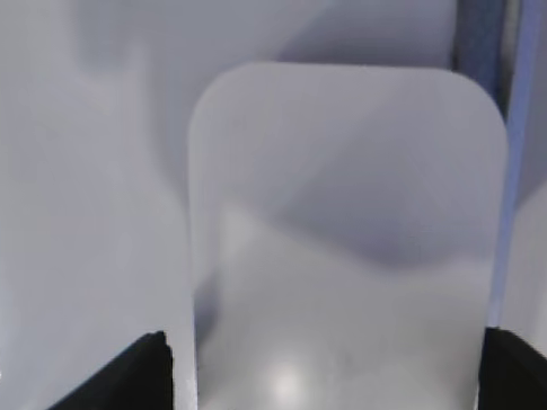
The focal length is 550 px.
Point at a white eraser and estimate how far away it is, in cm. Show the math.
Location: (344, 260)
Edge pixels: (196, 301), (487, 301)
Size in the image = 487 - 196 = 291 px
Physical size ≈ 5.9 cm
Distance = focal length * physical size / size in the image = 550 * 5.9 / 291 = 11.2 cm
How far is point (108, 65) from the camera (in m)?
0.13
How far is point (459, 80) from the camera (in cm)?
10.6
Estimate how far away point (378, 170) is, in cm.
10.7
